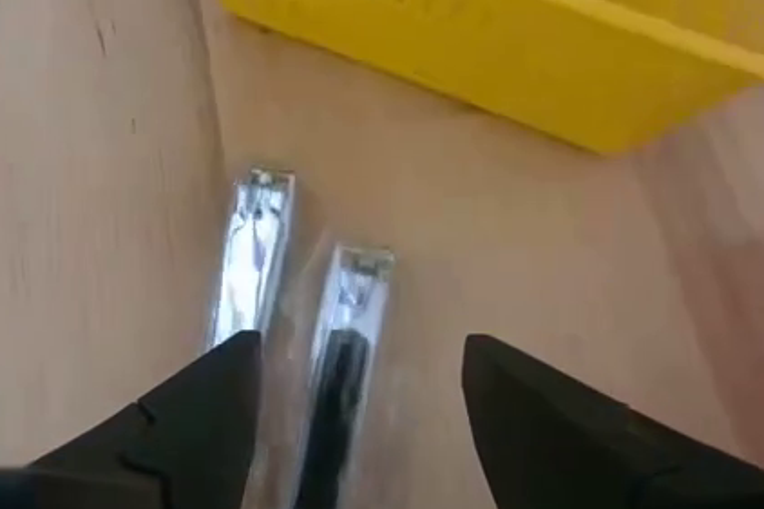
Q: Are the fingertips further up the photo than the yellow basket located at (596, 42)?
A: no
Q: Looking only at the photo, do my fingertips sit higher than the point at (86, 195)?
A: no
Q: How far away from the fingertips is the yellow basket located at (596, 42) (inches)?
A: roughly 3.1 in
